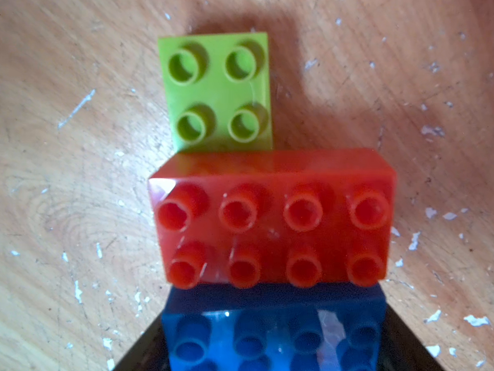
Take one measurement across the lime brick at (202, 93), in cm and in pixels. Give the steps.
Physical size ≈ 3.1 cm
Opposite edges: (166, 95), (269, 91)
Size in the image = √((269 − 166)² + (95 − 91)²) = 103 px
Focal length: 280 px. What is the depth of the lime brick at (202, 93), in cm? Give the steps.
Distance from the camera = focal length × physical size / size in the image = 280 × 3.1 / 103 = 8.4 cm
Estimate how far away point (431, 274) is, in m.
0.12
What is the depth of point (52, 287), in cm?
13.3
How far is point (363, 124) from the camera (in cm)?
10.4
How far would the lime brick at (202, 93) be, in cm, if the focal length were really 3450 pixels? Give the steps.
Distance from the camera = focal length × physical size / size in the image = 3450 × 3.1 / 103 = 103.8 cm
